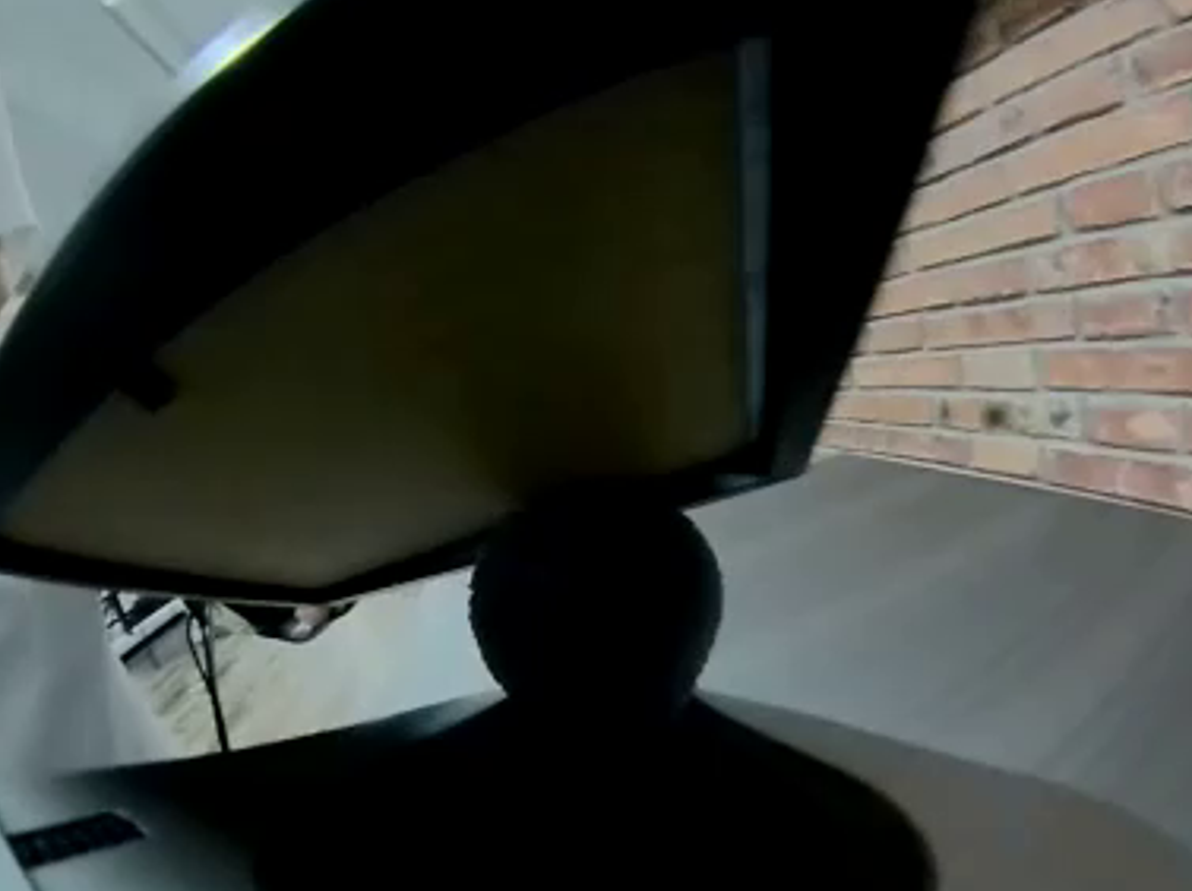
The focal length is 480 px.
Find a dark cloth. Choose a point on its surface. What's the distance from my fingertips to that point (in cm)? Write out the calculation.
Where the fingertips would meet: pixel (585, 688), depth ≈ 10.7 cm
Dark cloth: pixel (596, 589), depth ≈ 7.4 cm
Ahead = object depth - fingertip depth = 7.4 - 10.7 = -3.3 cm
Right of the fingertips ≈ 0.4 cm
Down from the fingertips ≈ -3.3 cm
Total distance = √(ahead² + right² + down²) = √((-3.3)² + 0.4² + (-3.3)²) = 4.7 cm
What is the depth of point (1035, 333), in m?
0.463
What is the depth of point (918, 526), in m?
0.517
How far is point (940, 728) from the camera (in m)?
0.242
